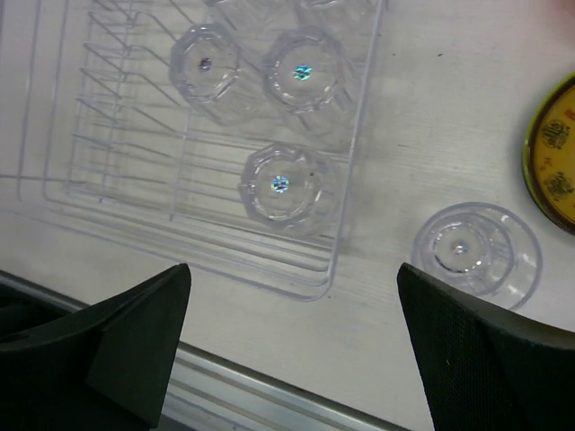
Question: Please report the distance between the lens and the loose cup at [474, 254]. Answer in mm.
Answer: Around 324 mm.

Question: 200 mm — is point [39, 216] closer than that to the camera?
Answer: Nope.

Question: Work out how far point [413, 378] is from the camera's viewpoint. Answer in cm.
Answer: Around 34.5 cm.

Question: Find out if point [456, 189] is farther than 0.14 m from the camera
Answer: Yep.

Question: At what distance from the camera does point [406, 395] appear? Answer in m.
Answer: Around 0.347 m.

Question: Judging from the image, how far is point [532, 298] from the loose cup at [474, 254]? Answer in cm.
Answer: Around 6.0 cm.

